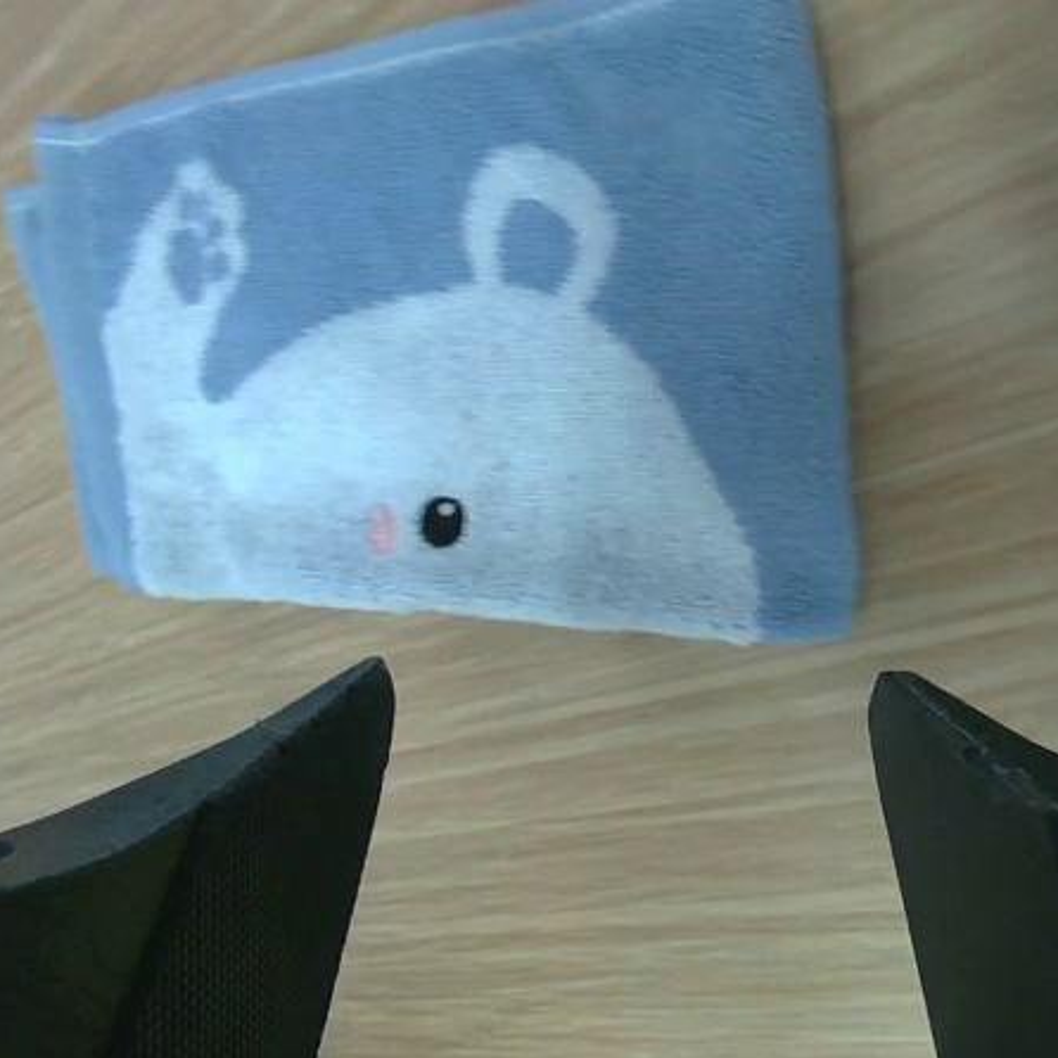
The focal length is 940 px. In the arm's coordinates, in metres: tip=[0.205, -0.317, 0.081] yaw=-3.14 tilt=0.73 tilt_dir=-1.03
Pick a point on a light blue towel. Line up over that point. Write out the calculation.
Light blue towel: pixel (449, 319)
Where the gripper would land: (751, 601)
Offset right in the picture ~ -0.073 m
Offset up in the picture ~ 0.057 m
Picture right, in the arm's axes = (cos(yaw), sin(yaw)) = (cos(-3.14), sin(-3.14)) = (-1.000, -0.002)
Picture up, in the arm's axes = (-sin(yaw), cos(yaw)) = (0.002, -1.000)
Move = offset right * picture right + offset up * picture up = -0.073 * (-1.000, -0.002) + 0.057 * (0.002, -1.000) = (0.073, -0.057) m
Goal = tip + move = (0.205, -0.317) + (0.073, -0.057) = (0.278, -0.374) m
Distance to move = sqrt(0.073**2 + (-0.057)**2) = 0.093 m
Lined up before moving (within 0.02 m)? 0.093 >= 0.02, so no
